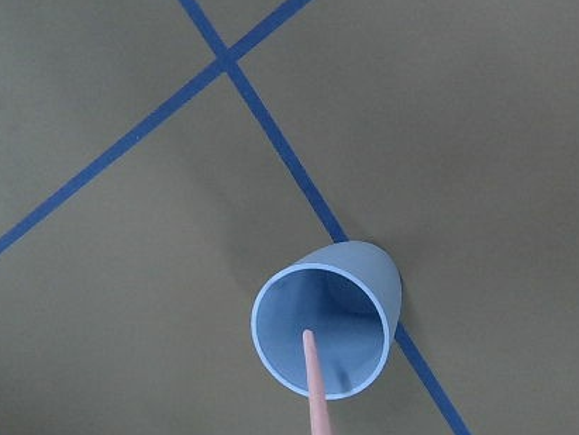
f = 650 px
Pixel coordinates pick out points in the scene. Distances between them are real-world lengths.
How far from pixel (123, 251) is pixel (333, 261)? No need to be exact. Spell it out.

Twenty centimetres

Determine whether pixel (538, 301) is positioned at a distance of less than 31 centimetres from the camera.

Nope

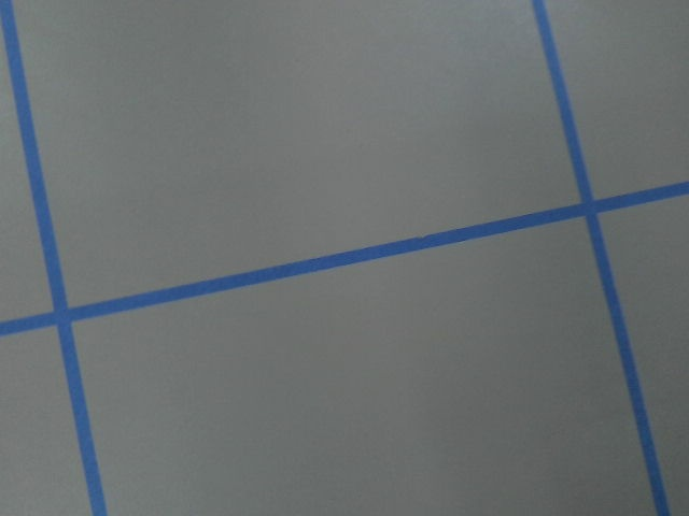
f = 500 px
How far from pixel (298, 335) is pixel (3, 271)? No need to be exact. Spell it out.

Twenty-two centimetres

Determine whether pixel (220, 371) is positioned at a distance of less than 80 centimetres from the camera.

Yep

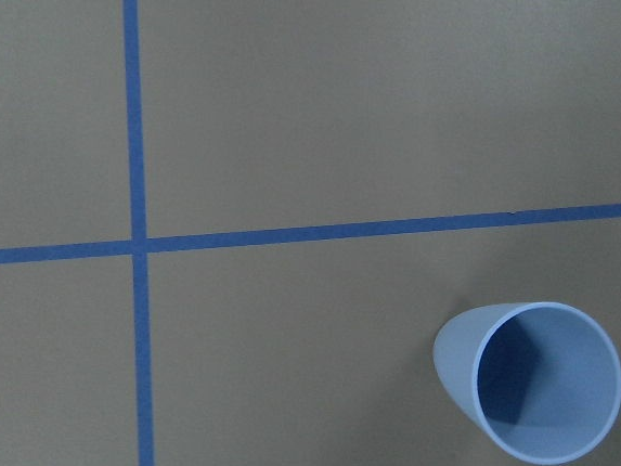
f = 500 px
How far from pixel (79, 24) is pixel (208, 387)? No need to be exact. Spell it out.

Twenty-seven centimetres

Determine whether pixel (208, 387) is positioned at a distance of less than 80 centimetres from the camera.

Yep

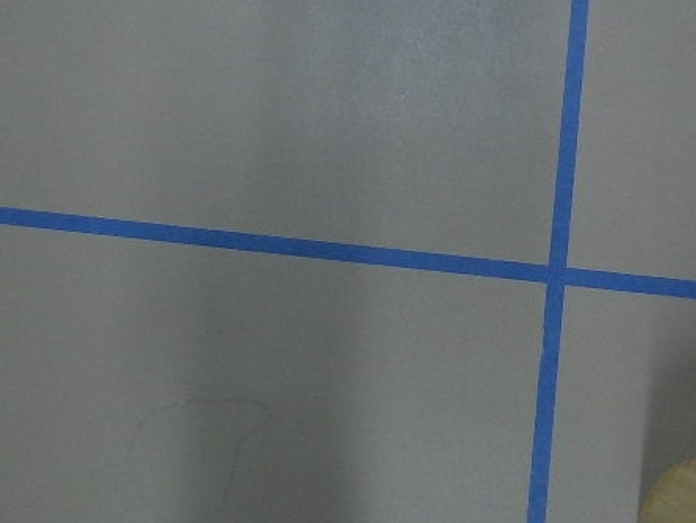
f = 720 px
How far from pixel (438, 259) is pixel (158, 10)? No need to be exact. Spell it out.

Twenty-two centimetres

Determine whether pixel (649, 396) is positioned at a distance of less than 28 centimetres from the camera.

Nope

